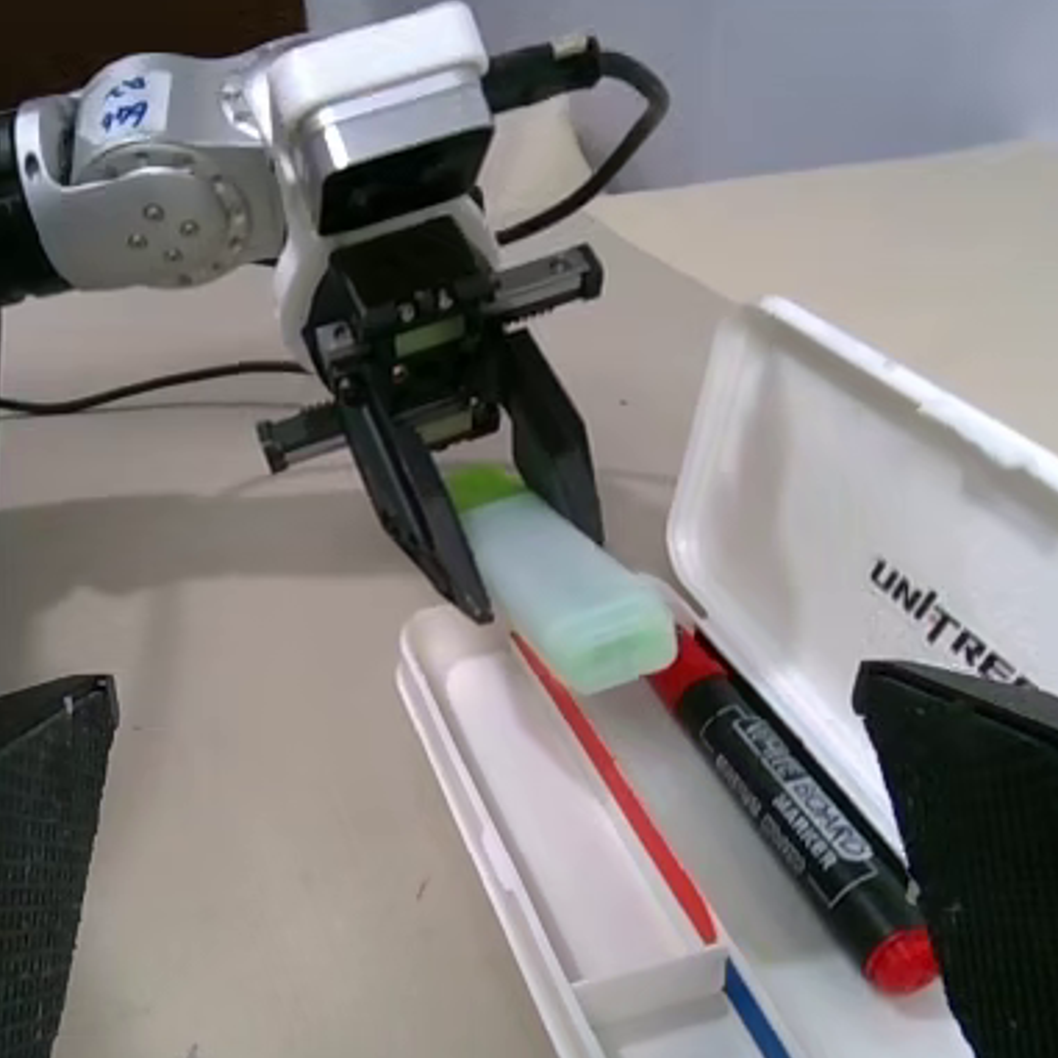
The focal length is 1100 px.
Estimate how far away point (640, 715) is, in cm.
30.9
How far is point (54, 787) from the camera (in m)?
0.085
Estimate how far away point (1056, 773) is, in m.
0.072
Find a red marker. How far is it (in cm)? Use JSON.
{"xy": [795, 798], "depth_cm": 25.5}
